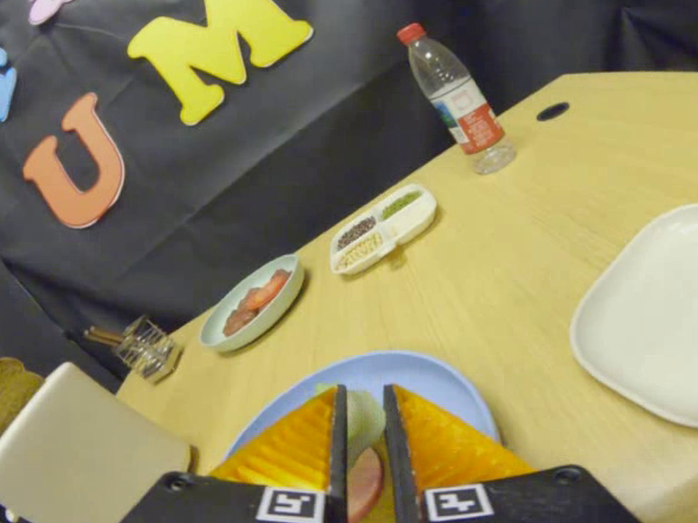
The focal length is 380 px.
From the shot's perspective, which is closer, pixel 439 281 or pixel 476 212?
pixel 439 281

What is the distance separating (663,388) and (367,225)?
467 millimetres

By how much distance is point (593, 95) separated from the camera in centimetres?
45.0

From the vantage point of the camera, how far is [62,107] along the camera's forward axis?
0.678 meters

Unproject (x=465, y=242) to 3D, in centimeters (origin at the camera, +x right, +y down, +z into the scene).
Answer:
(11.7, -2.0, 37.0)

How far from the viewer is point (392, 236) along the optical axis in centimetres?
46.4

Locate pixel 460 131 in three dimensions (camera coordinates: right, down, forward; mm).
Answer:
(138, -184, 429)

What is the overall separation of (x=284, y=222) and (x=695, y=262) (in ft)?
2.519

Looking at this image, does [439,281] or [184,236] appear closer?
[439,281]

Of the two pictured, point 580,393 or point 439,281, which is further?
point 439,281

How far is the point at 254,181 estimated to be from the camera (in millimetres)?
788

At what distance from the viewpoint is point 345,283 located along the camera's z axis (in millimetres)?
463

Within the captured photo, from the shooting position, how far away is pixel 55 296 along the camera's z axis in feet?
2.674

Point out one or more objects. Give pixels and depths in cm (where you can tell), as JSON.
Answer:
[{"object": "brown bread slice", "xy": [1, 391]}, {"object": "wooden table", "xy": [551, 214], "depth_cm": 31.2}, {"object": "cream toaster", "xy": [79, 462]}, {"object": "light blue plate", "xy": [433, 377], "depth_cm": 22.3}, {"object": "plastic water bottle", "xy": [457, 98]}, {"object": "small glass holder", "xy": [147, 347]}]

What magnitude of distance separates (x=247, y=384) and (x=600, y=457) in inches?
14.13

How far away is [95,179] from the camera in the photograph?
0.759 metres

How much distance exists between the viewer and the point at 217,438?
33.0 centimetres

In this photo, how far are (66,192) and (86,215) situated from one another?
0.316 feet
